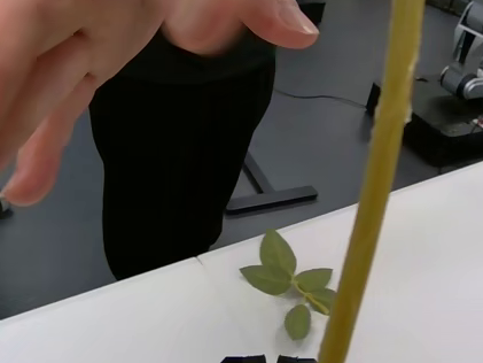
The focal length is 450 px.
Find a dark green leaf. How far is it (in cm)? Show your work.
Position in the image: (297, 323)
Opposite edges: (297, 306), (297, 340)
Size in pixels = 340 − 306 = 34 px
Real size ≈ 3.6 cm
Depth = focal length × real size / size in pixels = 450 × 3.6 / 34 = 47.6 cm
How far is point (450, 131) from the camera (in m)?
2.114
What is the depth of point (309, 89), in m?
2.705
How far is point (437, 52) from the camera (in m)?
3.497
